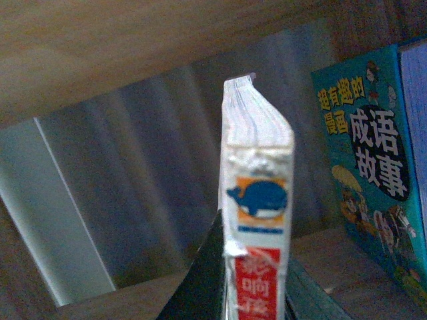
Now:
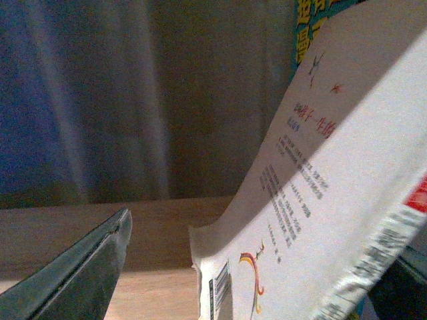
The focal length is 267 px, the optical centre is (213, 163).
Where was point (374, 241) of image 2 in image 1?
moved
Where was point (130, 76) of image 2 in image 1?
[202, 164]
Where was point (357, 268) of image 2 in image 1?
moved
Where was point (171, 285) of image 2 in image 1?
hidden
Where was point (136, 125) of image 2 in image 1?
[213, 198]
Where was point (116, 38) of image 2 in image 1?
[188, 141]
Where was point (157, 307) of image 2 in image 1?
out of view
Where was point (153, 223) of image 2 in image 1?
hidden
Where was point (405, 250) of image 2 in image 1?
on the gripper
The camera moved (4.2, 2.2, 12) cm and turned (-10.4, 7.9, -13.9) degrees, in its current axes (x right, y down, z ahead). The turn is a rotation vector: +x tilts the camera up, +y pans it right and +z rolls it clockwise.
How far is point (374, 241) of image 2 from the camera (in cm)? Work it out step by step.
Match in image 1: it moved, so can't triangulate
Depth by eye ≈ 7.3 cm
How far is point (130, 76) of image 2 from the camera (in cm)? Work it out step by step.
Match in image 1: (202, 164)
Lens distortion: small
Corrected for the turn = (202, 164) rotated by (10.4, -7.9, 13.9) degrees = (171, 108)
Parallax in x = 171 - 130 = 41 px
Pixels from centre = 171 - 213 = -42 px
Depth = (focal length · move right - pixels from centre · move ahead) / parallax = (267 · 4.2 - (-42) · 12) / 41 = (1121.4 - (-504)) / 41 = 1625.4 / 41 = 39.6 cm
